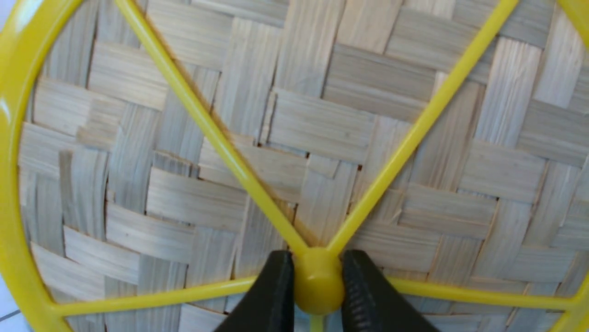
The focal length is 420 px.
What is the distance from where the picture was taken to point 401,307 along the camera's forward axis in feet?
0.275

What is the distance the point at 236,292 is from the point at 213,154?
4.4cm

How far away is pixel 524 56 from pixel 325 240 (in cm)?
7.8

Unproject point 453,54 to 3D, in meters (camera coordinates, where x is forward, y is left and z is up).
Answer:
(0.117, -0.042, 0.033)

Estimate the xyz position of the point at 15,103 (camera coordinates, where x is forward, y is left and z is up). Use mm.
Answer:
(118, 81, 20)

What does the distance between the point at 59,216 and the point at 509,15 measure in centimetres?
14.4

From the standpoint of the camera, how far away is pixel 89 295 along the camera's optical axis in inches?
5.33

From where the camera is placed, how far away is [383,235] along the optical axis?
0.426ft

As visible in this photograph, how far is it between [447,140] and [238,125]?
0.203 feet

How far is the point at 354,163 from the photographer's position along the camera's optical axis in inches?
4.84

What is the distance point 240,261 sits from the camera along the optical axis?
0.130 m

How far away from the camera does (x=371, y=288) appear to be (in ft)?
0.300

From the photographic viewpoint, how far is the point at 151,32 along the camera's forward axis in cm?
11.4

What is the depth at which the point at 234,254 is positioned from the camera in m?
0.130

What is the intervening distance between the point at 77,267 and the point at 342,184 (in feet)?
0.292

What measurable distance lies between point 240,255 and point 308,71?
0.059 m

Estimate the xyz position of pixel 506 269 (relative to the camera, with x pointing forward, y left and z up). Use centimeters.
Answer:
(13.4, -6.5, -3.1)

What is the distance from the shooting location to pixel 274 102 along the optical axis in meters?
0.119
